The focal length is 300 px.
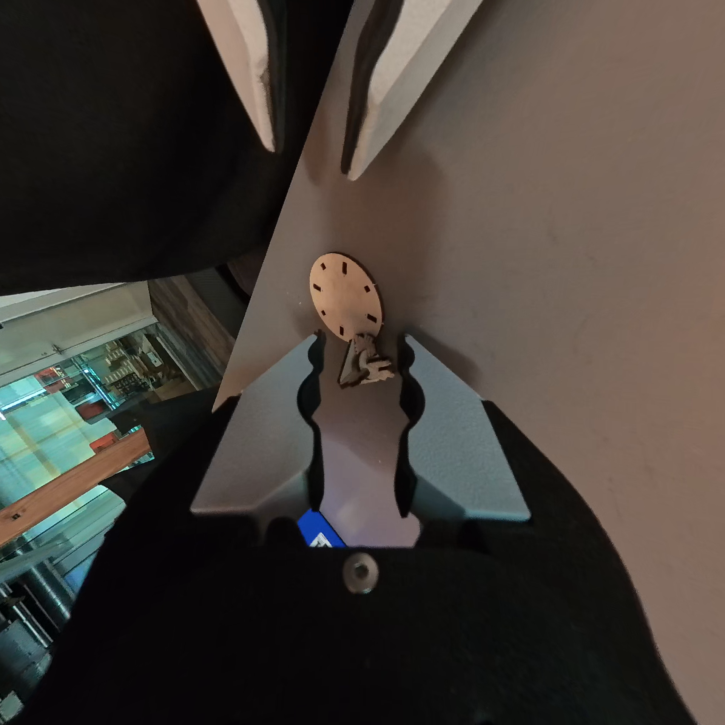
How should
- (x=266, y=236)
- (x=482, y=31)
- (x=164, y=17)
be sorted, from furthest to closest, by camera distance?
(x=266, y=236), (x=164, y=17), (x=482, y=31)

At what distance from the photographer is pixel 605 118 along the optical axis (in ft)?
0.245

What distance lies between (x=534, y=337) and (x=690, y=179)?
55 mm

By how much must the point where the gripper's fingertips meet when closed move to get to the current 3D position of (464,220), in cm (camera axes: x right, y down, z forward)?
(3.6, -3.6, -4.4)

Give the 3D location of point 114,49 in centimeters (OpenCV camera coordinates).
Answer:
(-8.4, -10.6, 10.3)

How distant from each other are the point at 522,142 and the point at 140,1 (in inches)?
5.30

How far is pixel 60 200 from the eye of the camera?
0.119 meters

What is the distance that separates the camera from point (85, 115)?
10.7cm

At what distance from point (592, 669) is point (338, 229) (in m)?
0.157

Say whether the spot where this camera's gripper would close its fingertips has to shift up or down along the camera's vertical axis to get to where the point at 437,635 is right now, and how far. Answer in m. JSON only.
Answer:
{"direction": "down", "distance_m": 0.053}

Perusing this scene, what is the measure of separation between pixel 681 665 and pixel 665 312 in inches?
7.37

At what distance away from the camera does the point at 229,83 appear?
132 mm

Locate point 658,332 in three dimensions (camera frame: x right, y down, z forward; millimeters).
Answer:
(87, -9, 89)

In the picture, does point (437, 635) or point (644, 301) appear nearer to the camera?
point (437, 635)

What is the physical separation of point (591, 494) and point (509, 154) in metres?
0.138

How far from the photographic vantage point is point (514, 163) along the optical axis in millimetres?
91

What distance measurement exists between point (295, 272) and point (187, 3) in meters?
0.110

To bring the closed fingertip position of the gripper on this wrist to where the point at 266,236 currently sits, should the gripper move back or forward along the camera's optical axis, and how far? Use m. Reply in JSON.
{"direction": "forward", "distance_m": 0.052}

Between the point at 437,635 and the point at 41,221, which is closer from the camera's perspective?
the point at 437,635

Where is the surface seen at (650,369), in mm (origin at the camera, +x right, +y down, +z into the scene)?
(90, 2, 95)

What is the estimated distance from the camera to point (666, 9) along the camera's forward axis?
62 mm

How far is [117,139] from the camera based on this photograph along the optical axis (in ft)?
0.385

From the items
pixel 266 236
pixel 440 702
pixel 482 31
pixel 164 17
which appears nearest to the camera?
pixel 440 702

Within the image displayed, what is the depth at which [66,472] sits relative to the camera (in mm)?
2118

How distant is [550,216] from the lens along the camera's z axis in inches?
3.61

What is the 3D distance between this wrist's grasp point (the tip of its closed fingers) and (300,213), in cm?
7.2

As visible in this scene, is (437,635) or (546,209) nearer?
(437,635)
